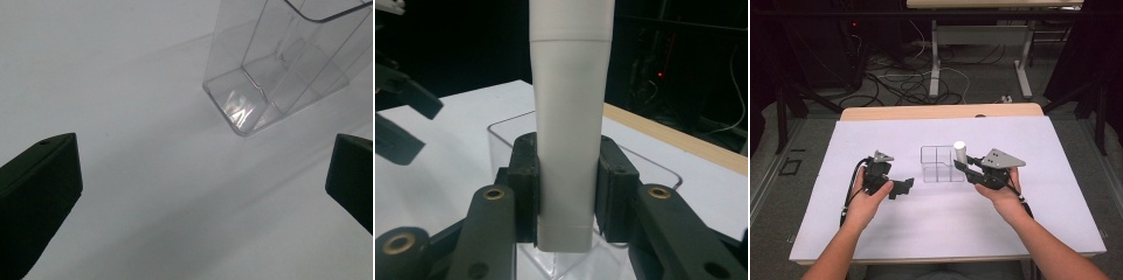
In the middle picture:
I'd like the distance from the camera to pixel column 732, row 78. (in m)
approx. 1.514 m
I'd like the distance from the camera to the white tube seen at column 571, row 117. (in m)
approx. 0.081 m
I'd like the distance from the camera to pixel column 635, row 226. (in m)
approx. 0.074 m
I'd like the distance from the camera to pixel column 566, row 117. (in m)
approx. 0.081 m
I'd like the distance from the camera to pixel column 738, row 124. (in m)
approx. 1.534 m
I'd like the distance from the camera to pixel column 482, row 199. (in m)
approx. 0.067 m
